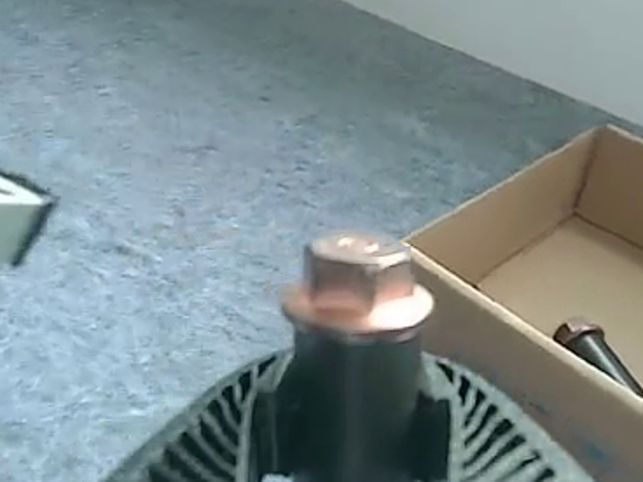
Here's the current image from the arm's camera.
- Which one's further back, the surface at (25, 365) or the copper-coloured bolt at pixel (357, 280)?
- The surface at (25, 365).
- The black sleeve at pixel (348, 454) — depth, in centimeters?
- 10.4 centimeters.
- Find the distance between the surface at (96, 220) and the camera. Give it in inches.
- 13.7 inches.
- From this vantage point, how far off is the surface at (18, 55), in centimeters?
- 46.4 centimeters.
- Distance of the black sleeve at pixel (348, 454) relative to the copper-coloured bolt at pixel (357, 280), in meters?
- 0.024 meters.
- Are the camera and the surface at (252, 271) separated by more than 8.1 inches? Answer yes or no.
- Yes.
